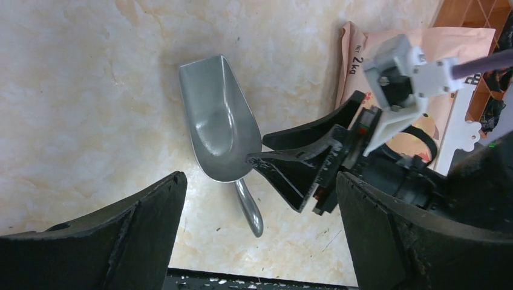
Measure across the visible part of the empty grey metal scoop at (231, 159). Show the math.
Real span ≈ 21.8 cm
Opposite edges: (203, 59), (252, 232)
Span in pixels = √((252 − 203)² + (232 − 59)²) = 180 px
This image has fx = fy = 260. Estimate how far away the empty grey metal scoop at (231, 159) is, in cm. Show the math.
Distance = focal length × real span / span in pixels = 260 × 21.8 / 180 = 31.5 cm
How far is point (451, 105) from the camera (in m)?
0.380
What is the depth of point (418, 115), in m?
0.162
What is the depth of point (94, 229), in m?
0.070
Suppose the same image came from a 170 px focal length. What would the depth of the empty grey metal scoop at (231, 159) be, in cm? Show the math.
Distance = focal length × real span / span in pixels = 170 × 21.8 / 180 = 20.6 cm
